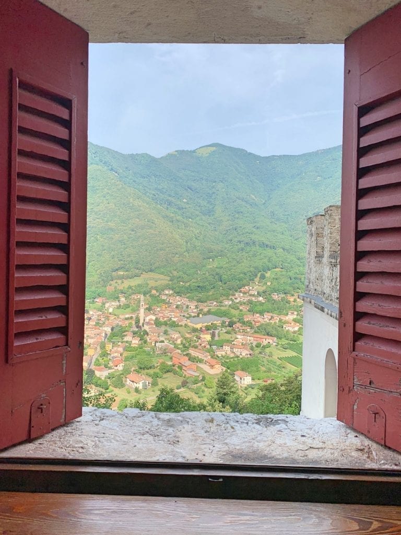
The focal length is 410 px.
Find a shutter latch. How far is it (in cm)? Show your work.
Position in the image: (40, 417)
Opposite edges: (36, 438), (43, 397)
Apparent span = sqrt((43 - 36)^2 + (438 - 397)^2) = 42 px
True span: about 11.7 cm
Depth = focal length * true span / apparent span = 410 * 11.7 / 42 = 114.2 cm
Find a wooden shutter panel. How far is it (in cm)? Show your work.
Position in the image: (38, 221)
Opposite edges: (38, 356), (40, 86)
Apparent span = sqrt((40 - 38)^2 + (356 - 86)^2) = 270 px
True span: about 77.7 cm
Depth = focal length * true span / apparent span = 410 * 77.7 / 270 = 118.0 cm
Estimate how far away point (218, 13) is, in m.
1.20
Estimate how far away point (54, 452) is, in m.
1.16
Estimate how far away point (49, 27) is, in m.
1.18
